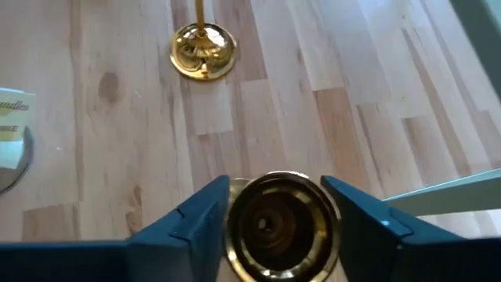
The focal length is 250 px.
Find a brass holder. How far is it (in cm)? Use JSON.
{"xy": [202, 43], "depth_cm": 24.1}
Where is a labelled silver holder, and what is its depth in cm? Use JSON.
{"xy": [11, 175], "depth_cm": 19.8}
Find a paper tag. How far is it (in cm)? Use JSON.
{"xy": [16, 100], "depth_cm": 16.8}
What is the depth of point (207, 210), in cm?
7.2
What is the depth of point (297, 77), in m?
0.267
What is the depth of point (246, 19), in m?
0.277
